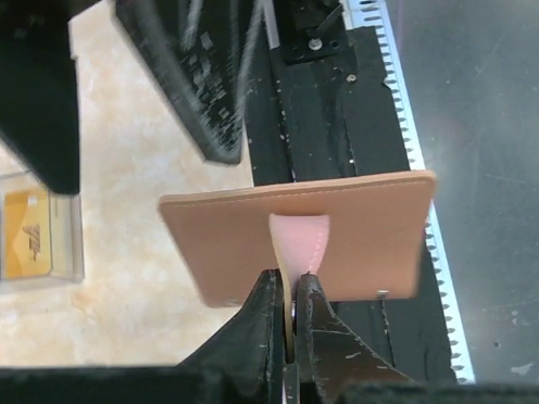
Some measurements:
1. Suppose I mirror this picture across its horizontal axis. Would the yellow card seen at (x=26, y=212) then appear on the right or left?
left
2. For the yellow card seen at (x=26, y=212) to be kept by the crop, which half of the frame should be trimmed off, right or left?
right
